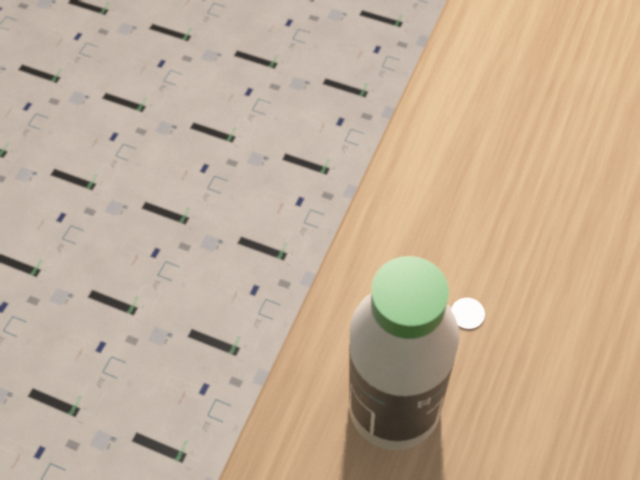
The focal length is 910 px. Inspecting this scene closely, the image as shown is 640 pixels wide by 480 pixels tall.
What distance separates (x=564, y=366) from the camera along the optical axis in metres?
0.477

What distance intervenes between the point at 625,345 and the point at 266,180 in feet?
3.057

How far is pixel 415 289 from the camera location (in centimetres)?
35.2

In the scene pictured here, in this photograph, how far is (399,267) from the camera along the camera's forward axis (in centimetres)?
35.7

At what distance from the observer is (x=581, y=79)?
57.1cm

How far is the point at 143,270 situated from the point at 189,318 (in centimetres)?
10.5

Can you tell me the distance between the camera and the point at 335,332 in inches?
19.29

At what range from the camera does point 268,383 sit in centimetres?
47.7

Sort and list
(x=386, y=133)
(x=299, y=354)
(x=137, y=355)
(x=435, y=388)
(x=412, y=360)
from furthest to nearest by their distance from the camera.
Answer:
(x=137, y=355), (x=386, y=133), (x=299, y=354), (x=435, y=388), (x=412, y=360)

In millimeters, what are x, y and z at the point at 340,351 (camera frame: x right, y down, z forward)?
(11, 60, 484)

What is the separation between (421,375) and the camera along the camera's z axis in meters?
0.374

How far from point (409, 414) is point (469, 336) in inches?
3.58

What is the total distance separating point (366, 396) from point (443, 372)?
43 millimetres

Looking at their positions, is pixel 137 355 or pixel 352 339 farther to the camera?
pixel 137 355

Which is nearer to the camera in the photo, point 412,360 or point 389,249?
point 412,360

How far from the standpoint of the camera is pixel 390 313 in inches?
13.67

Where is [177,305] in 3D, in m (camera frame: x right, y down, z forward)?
(-0.200, 0.092, 1.270)
